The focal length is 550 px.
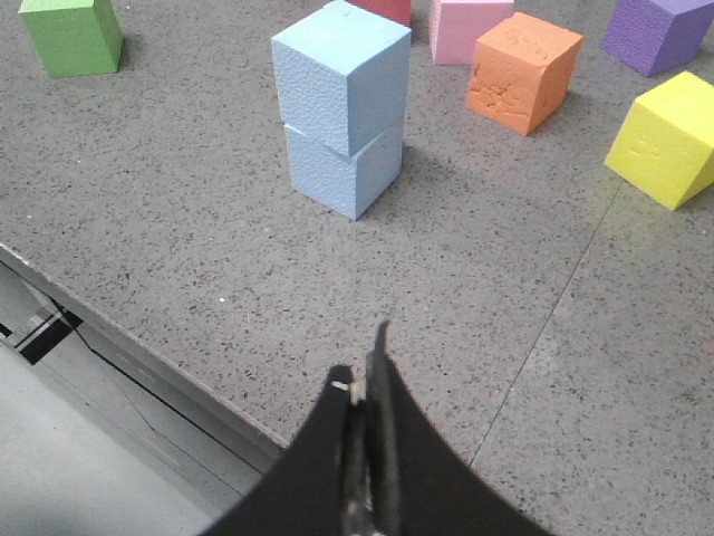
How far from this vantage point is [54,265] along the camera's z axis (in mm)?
367

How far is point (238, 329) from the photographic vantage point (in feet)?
1.100

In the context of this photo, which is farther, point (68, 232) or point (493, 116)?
point (493, 116)

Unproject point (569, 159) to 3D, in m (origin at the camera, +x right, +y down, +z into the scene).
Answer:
(0.168, -0.075, 0.430)

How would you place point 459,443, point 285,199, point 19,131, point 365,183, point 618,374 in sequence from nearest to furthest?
point 459,443, point 618,374, point 365,183, point 285,199, point 19,131

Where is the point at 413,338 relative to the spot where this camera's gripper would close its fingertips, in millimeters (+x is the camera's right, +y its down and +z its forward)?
(33, 19, 215)

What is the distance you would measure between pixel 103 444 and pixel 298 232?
37.75 inches

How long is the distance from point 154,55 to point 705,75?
1.663ft

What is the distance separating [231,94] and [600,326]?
349 millimetres

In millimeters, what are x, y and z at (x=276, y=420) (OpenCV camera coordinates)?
(-42, 90, 300)

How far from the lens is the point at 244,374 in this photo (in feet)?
1.040

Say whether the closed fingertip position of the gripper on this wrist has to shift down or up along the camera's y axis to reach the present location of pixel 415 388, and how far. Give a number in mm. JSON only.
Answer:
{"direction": "down", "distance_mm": 43}

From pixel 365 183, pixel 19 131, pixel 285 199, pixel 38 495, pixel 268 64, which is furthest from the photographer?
pixel 38 495

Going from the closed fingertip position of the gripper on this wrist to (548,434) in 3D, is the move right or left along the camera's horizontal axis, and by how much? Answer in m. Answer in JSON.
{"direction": "right", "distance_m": 0.101}

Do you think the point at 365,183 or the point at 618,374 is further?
the point at 365,183

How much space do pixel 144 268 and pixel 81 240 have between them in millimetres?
54

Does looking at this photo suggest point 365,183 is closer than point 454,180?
Yes

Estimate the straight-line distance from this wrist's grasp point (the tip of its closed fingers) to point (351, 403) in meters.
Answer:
0.021

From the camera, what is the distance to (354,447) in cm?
8.1

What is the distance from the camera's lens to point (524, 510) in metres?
0.272

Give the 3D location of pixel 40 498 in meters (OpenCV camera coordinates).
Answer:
(-0.600, 0.466, 1.061)

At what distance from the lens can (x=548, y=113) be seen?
18.04 inches

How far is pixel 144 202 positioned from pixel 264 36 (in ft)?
0.769

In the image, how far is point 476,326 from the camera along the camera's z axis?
337 mm

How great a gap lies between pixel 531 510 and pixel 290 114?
26.5 cm

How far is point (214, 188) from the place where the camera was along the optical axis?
16.20 inches

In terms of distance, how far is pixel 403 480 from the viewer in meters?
0.073
